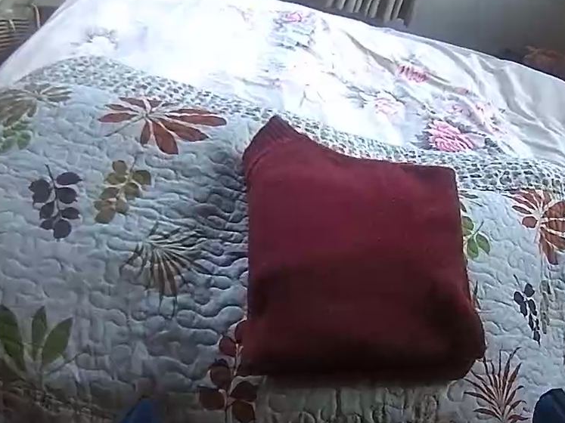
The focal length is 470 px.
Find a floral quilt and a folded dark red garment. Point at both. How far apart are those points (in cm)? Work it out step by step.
Floral quilt: at (67, 267), depth ≈ 42.9 cm
Folded dark red garment: at (358, 267), depth ≈ 43.7 cm
Gap across the image ≈ 30.6 cm
Depth gap = 43.7 − 42.9 = 0.8 cm
Total distance = √(gap across the image² + depth gap²) = √(30.6² + 0.8²) = 30.6 cm
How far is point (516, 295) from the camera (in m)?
0.578
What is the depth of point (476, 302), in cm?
53.4
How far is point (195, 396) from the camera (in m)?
0.416
